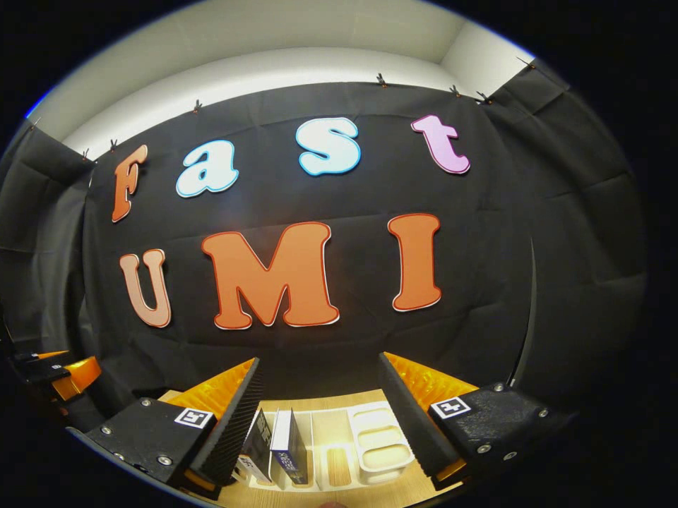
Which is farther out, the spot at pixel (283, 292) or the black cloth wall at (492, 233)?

the black cloth wall at (492, 233)

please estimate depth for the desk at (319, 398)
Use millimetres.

about 654 mm

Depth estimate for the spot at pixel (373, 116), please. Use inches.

about 25 in

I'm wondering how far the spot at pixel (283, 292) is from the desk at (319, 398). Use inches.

about 19 in

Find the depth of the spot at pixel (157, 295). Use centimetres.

about 51 cm

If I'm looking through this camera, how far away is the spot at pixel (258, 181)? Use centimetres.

about 57 cm

